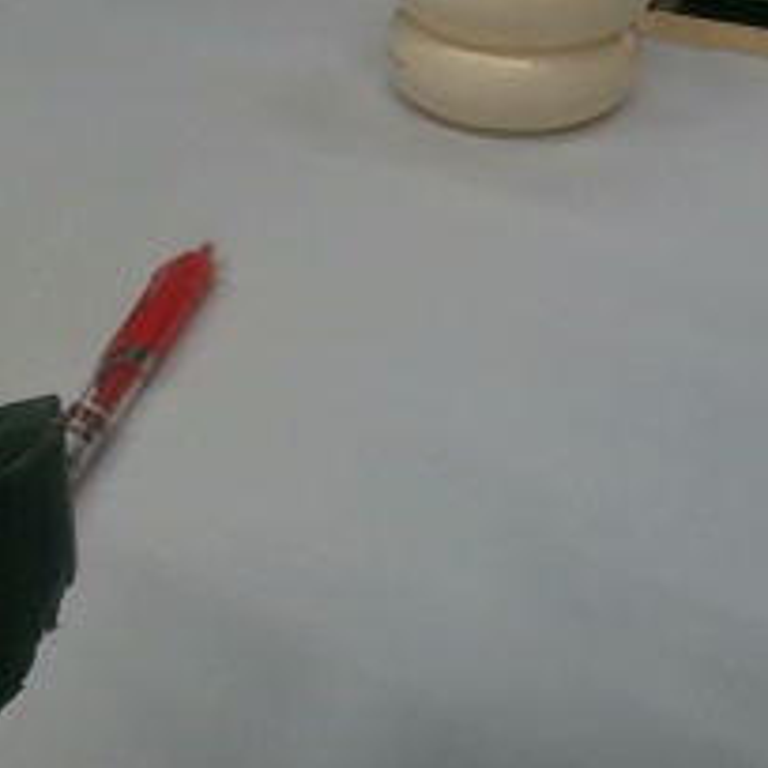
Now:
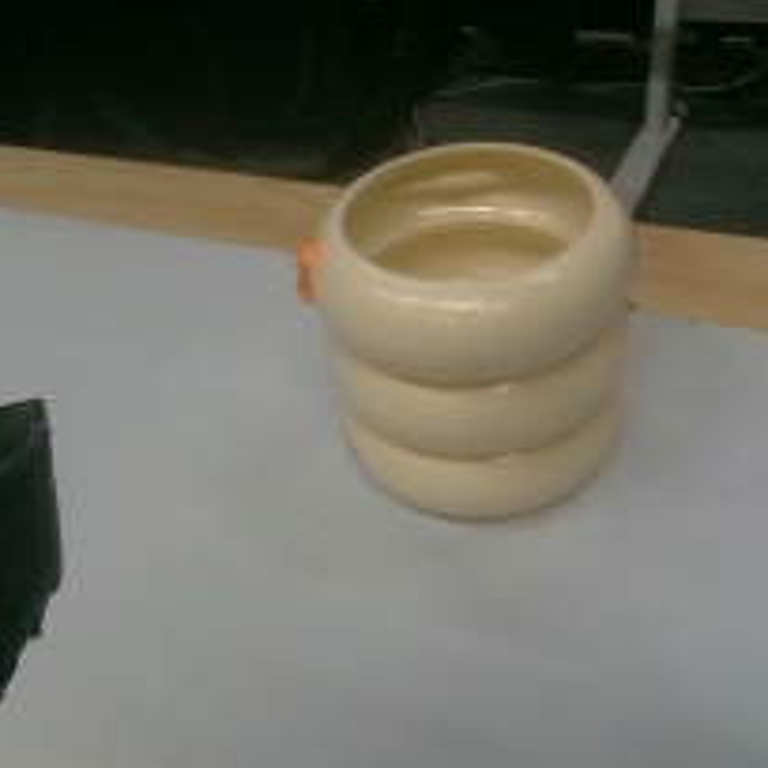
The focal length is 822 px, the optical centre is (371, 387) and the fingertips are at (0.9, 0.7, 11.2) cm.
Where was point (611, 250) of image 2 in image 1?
out of view
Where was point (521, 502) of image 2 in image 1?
[540, 119]
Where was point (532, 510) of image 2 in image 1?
[551, 130]
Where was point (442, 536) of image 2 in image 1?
[465, 146]
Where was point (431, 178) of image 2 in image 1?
out of view
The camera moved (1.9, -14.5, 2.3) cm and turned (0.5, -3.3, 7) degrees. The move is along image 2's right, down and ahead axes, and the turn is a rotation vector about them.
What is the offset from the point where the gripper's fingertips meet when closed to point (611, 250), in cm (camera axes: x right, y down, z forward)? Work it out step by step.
Match in image 1: out of view, so can't triangulate
Estimated depth: about 23.8 cm
Right of the camera = (x - centre x) * depth / focal length = (611 - 371) * 23.8 / 822 = 6.9 cm
Down from the camera = (y - centre y) * depth / focal length = (250 - 387) * 23.8 / 822 = -4.0 cm
Offset = (right, down, depth) - fingertips = (6.9, -4.0, 23.8) - (0.9, 0.7, 11.2) = (6.0, -4.7, 12.6) cm
Between the fingers? no
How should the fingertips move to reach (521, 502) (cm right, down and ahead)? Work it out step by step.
Match in image 1: (540, 119)
Lens distortion: small
With the camera's turn undone = (540, 119) rotated by (-0.5, 3.3, -7) degrees = (555, 102)
Parallax in y = 102 - 502 = -400 px
Pixels from centre = 102 - 387 = -285 px
Depth = (focal length * move down - pixels from centre * move ahead) / parallax = (822 * (-14.5) - (-285) * 2.3) / (-400) = (-11919 - (-655.5)) / (-400) = -11263.5 / (-400) = 28.2 cm
Right of the camera = (x - centre x) * depth / focal length = (521 - 371) * 28.2 / 822 = 5.1 cm
Down from the camera = (y - centre y) * depth / focal length = (502 - 387) * 28.2 / 822 = 3.9 cm
Offset = (right, down, depth) - fingertips = (5.1, 3.9, 28.2) - (0.9, 0.7, 11.2) = (4.2, 3.2, 17.0) cm
Between the fingers? no
